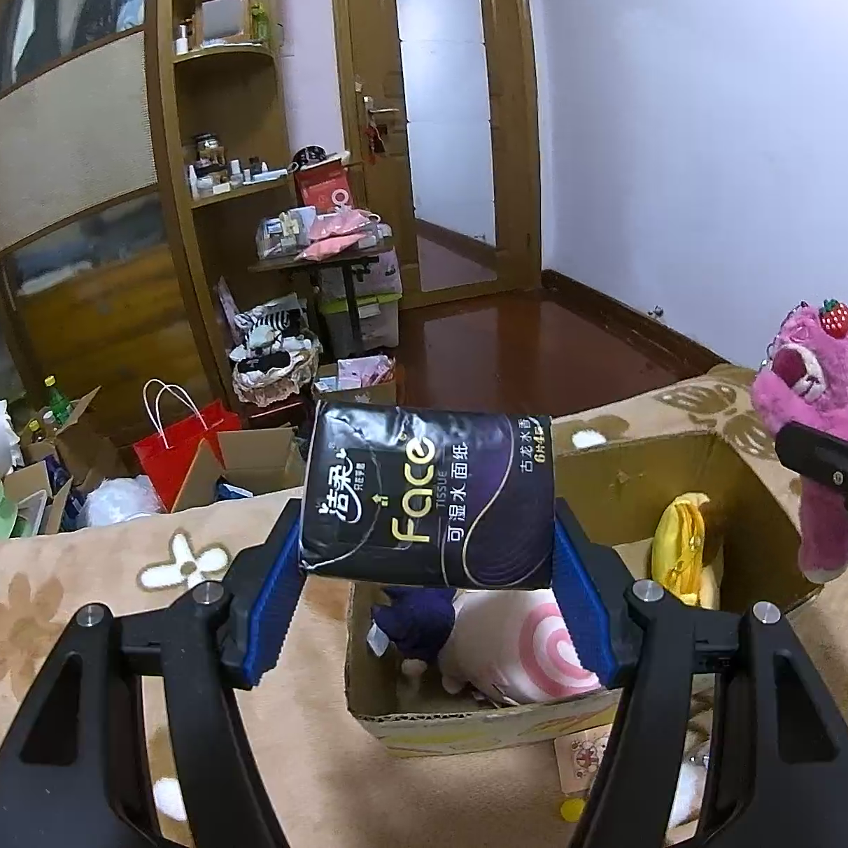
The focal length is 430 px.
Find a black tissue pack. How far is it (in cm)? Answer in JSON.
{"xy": [430, 495], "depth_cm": 10.2}
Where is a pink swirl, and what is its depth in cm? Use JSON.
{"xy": [525, 646], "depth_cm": 16.0}
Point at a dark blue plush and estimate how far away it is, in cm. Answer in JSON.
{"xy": [420, 621], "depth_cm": 20.4}
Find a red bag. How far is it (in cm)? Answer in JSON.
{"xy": [182, 439], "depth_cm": 77.7}
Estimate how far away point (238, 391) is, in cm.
116.6
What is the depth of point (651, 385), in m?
1.37
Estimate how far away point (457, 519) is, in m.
0.10
